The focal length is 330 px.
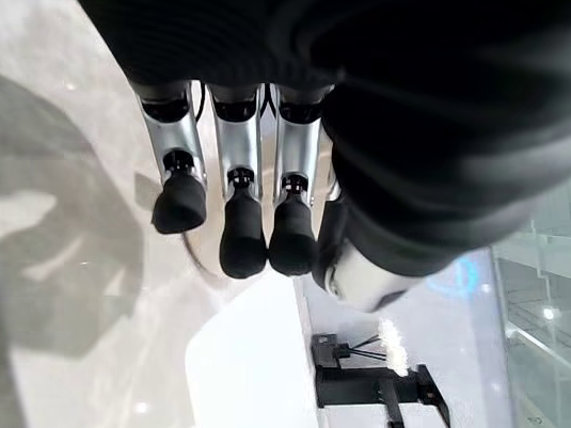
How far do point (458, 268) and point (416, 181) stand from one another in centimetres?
58.2

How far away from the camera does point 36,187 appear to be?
4.93 inches

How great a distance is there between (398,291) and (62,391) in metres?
0.13

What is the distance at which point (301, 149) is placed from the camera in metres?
0.13

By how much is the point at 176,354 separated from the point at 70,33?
178 millimetres

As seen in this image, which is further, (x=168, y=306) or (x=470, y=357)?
(x=470, y=357)

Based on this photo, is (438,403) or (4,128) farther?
(438,403)

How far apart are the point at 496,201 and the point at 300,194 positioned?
84mm

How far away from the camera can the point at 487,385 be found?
1.843 ft

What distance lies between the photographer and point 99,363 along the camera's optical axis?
0.14 metres

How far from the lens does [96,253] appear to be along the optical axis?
0.15 m

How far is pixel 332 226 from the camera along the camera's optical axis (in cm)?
10.8

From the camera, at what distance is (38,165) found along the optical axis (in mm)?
127

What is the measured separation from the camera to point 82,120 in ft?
0.50

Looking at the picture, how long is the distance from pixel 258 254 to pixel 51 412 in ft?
0.32

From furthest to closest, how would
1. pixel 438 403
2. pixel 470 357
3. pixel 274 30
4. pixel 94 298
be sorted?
pixel 470 357, pixel 438 403, pixel 94 298, pixel 274 30

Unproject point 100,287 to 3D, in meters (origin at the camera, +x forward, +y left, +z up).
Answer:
(0.145, 0.084, -0.034)

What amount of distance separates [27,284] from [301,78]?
0.391 feet

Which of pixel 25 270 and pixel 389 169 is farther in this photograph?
pixel 25 270

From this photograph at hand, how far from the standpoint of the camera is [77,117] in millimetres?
149

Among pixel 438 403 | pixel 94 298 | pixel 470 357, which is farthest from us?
pixel 470 357

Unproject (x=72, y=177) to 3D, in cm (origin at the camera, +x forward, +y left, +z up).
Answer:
(14.1, 9.3, 1.5)

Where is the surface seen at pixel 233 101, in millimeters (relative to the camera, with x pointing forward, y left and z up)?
(115, 18, 38)
